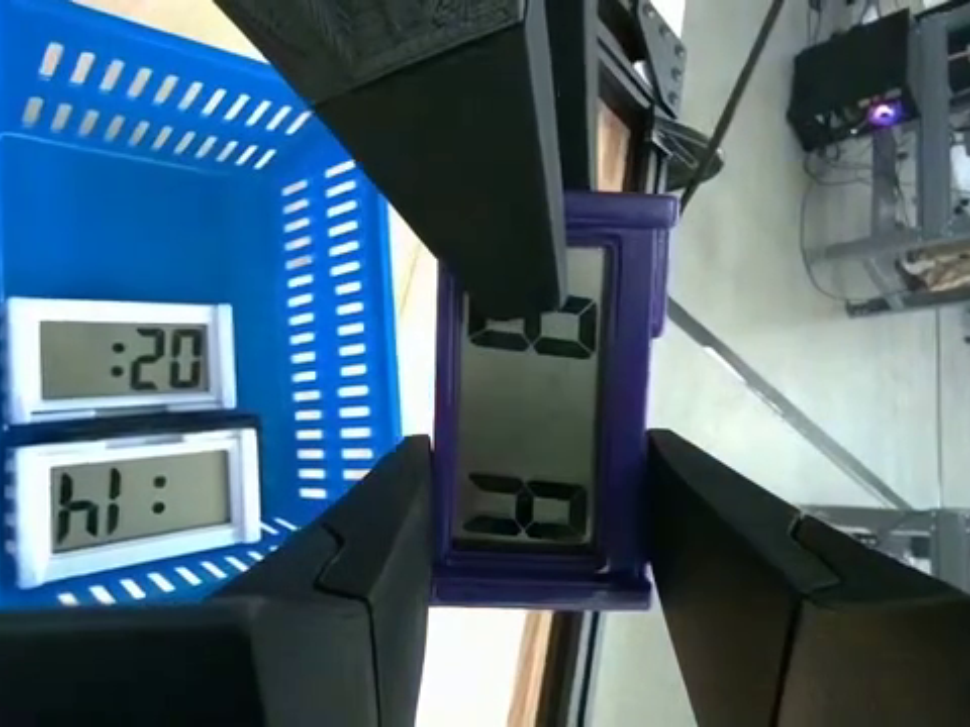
If a crop mistakenly cut the part of the blue basket at column 170, row 227 out of the photo, which half was removed, right or left?

Left

Is less or more of the blue basket at column 170, row 227 found on the photo's right half than on its left half?

Less

